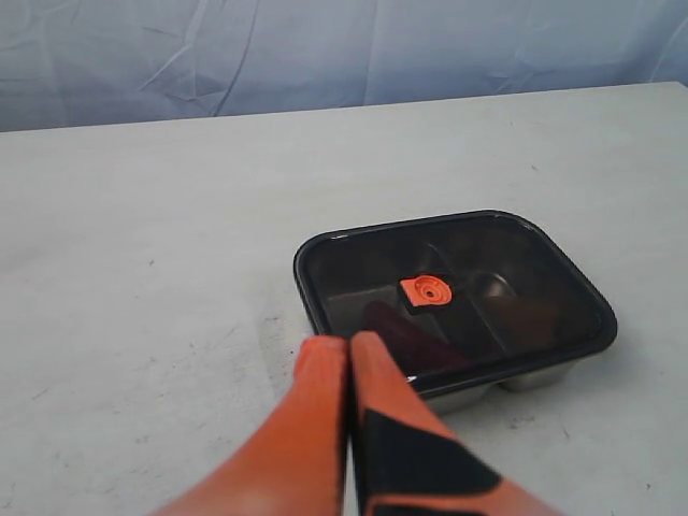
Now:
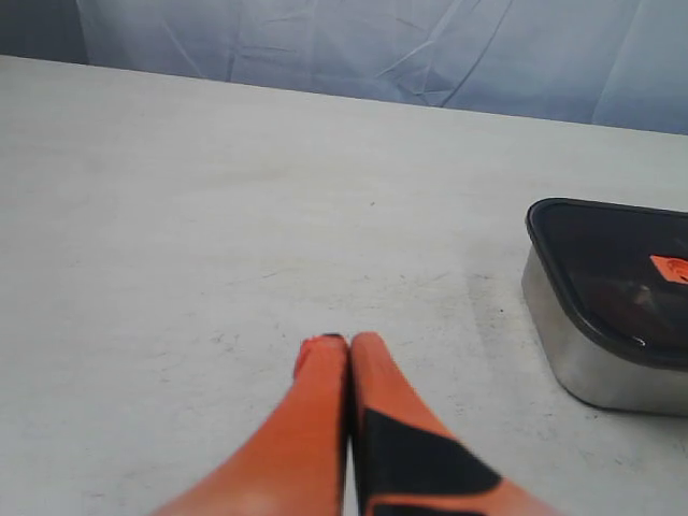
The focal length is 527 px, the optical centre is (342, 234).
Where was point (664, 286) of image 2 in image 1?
[413, 310]
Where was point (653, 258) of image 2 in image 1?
[402, 283]
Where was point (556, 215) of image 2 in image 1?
[320, 253]
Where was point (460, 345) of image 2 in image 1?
[254, 408]
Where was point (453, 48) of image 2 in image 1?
[213, 50]
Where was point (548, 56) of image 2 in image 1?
[310, 44]
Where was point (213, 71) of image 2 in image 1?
out of view
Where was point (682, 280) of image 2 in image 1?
[427, 298]
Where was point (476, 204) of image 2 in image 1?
[260, 232]
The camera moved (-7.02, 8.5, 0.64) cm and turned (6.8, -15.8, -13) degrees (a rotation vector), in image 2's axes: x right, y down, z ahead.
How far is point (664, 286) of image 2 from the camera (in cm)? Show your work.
Same point in image 1: (413, 310)
Lens distortion: small
With the camera's turn undone = (413, 310) rotated by (-6.8, 15.8, 13) degrees = (545, 417)
Shift in y = 417 - 286 = 131 px
Pixels from centre = 417 - 234 = 183 px
Depth = (focal length * move down - pixels from centre * move ahead) / shift = (527 * 8.5 - 183 * 0.64) / 131 = (4479.5 - 117.12) / 131 = 4362.38 / 131 = 33.3 cm
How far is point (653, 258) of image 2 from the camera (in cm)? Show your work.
Same point in image 1: (402, 283)
Lens distortion: small
With the camera's turn undone = (402, 283) rotated by (-6.8, 15.8, 13) degrees = (538, 384)
Shift in y = 384 - 258 = 126 px
Pixels from centre = 384 - 234 = 150 px
Depth = (focal length * move down - pixels from centre * move ahead) / shift = (527 * 8.5 - 150 * 0.64) / 126 = (4479.5 - 96) / 126 = 4383.5 / 126 = 34.8 cm
